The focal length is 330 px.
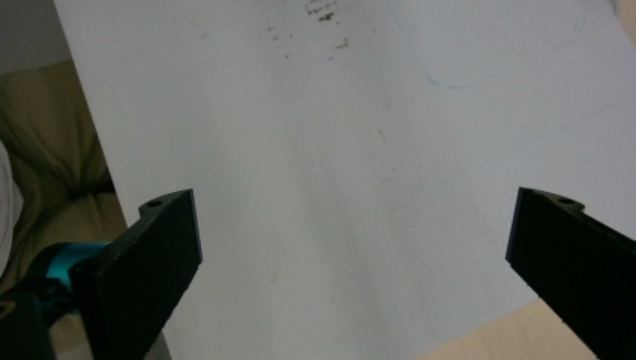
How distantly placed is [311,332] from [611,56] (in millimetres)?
375

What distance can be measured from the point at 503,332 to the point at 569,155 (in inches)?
6.60

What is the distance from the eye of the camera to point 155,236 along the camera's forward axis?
0.08m

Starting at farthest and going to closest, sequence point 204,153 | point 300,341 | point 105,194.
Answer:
point 105,194
point 204,153
point 300,341

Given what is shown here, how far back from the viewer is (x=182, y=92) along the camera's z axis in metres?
0.29

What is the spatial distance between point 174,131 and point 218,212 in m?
0.08

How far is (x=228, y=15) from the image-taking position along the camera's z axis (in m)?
0.31

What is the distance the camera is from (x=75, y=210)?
0.39m

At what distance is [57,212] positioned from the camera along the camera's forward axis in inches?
15.11

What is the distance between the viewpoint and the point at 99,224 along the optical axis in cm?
38.3

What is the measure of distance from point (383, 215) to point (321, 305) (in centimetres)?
9.1

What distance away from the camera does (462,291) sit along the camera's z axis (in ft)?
0.89

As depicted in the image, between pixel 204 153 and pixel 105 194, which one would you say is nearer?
pixel 204 153

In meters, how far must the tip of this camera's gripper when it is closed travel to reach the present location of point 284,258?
0.17

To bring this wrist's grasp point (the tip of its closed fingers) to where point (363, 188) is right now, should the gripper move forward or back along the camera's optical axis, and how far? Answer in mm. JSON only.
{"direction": "forward", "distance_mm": 171}

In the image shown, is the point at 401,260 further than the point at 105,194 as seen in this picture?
No

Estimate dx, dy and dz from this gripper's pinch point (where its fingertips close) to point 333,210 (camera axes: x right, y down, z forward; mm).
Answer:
(6, 17, 168)

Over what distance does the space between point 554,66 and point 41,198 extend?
56.8 cm

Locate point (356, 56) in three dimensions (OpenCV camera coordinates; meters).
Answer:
(0.037, -0.116, 0.302)

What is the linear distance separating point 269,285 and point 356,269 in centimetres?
7.4

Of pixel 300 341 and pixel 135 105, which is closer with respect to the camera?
pixel 300 341

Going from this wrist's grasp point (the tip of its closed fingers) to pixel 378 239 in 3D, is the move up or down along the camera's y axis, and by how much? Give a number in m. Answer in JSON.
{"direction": "down", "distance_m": 0.041}

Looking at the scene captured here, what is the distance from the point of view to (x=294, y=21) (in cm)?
30.6

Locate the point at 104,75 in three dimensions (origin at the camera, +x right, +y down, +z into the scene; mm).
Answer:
(-194, -96, 295)

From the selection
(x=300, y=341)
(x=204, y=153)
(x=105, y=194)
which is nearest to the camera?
(x=300, y=341)

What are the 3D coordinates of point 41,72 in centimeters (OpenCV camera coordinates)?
(-35.2, -13.8, 41.3)

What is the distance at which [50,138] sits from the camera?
404 millimetres
